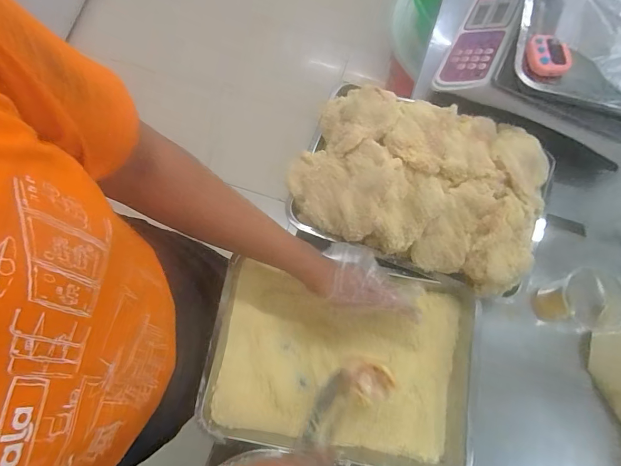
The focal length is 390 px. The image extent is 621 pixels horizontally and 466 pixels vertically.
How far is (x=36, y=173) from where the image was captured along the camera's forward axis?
0.780ft

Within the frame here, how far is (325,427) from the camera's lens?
16.68 inches

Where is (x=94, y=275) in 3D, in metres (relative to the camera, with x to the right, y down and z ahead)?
(-0.153, 0.030, 0.268)

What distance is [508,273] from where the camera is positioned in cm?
53.2

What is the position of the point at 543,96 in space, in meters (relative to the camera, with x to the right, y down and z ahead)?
(0.358, -0.210, 0.615)

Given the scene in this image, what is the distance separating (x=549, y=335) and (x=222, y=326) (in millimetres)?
522

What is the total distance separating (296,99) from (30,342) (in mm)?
2324

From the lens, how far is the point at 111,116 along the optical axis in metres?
0.35

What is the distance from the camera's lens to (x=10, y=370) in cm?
21.5

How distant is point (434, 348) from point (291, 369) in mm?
223

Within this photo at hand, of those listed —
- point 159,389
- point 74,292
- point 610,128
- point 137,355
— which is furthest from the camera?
point 610,128

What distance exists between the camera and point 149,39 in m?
2.33

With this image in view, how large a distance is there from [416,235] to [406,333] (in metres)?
0.17

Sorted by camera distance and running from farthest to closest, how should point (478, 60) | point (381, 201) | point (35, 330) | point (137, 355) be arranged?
point (478, 60) > point (381, 201) > point (137, 355) > point (35, 330)

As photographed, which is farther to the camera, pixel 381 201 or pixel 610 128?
pixel 610 128

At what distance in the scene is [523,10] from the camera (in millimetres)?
690

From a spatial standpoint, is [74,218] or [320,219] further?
[320,219]

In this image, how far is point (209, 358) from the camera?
55.6 centimetres

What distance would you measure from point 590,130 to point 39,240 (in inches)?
29.01

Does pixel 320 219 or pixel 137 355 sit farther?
pixel 320 219

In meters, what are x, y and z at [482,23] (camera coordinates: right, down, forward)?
(0.318, -0.389, 0.737)

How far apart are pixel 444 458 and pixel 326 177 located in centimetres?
43.6

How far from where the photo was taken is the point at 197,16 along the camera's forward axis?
2.24 m
